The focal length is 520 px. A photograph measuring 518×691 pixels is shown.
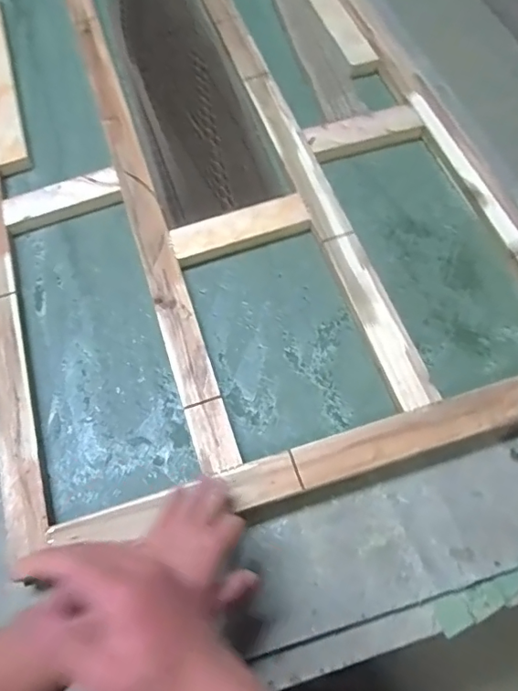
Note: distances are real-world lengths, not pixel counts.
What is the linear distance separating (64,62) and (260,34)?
389 mm

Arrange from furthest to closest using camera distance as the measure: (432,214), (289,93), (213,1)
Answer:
(213,1) > (289,93) > (432,214)

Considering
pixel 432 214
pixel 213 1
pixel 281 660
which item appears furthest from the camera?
pixel 213 1

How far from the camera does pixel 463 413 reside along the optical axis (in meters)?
0.67

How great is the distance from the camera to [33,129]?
94.0 cm

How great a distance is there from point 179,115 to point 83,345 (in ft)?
1.51

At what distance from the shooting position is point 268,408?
0.70 metres

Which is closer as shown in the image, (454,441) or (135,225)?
(454,441)

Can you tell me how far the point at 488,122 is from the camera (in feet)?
7.73

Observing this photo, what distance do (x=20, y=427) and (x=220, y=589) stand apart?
358 millimetres

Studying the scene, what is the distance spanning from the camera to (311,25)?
3.417 ft

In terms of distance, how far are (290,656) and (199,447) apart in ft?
0.88

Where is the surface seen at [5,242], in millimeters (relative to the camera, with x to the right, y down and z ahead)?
(-406, -164, 805)

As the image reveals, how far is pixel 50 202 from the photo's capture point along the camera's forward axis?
845mm

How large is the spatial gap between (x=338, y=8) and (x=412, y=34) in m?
1.70

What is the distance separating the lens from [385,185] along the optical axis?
867 mm

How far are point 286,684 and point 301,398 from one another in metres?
0.34

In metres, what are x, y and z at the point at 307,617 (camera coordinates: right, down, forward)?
(0.055, 0.321, 0.616)

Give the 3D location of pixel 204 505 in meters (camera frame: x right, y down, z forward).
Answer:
(-0.059, 0.170, 0.546)

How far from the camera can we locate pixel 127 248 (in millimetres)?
808

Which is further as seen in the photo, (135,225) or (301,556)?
(135,225)

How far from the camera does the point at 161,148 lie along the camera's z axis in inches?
34.87

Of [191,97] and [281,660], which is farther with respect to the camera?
[191,97]
